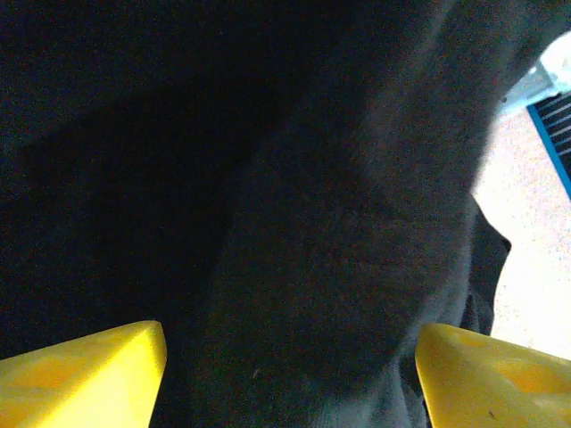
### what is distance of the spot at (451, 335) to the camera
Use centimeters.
roughly 8 centimeters

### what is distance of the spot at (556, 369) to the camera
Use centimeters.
roughly 7 centimeters

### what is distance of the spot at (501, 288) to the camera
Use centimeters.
roughly 38 centimeters

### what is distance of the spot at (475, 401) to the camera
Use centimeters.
roughly 7 centimeters

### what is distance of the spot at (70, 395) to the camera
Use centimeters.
roughly 6 centimeters

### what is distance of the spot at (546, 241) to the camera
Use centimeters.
roughly 47 centimeters

